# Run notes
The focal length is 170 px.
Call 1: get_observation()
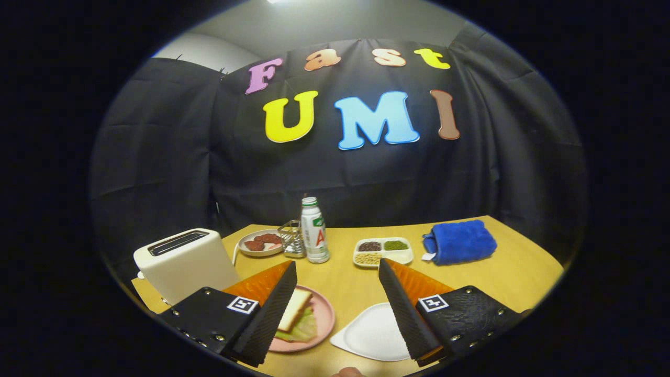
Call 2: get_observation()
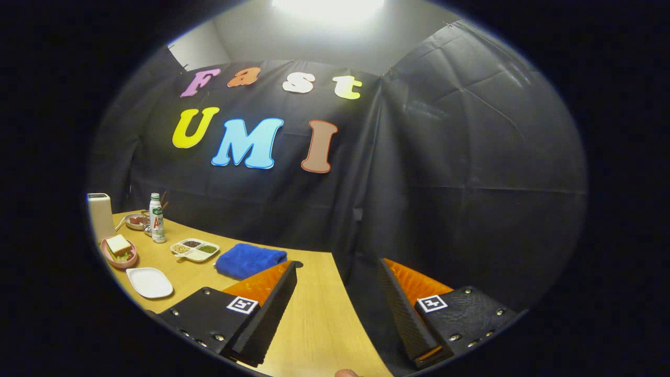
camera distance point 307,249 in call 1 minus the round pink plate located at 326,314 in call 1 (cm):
20.6
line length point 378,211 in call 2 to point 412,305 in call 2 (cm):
68.5
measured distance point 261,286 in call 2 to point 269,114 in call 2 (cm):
96.2
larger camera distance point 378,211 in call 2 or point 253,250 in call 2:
point 378,211 in call 2
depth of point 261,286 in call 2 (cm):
9.1
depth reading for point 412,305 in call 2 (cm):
7.0
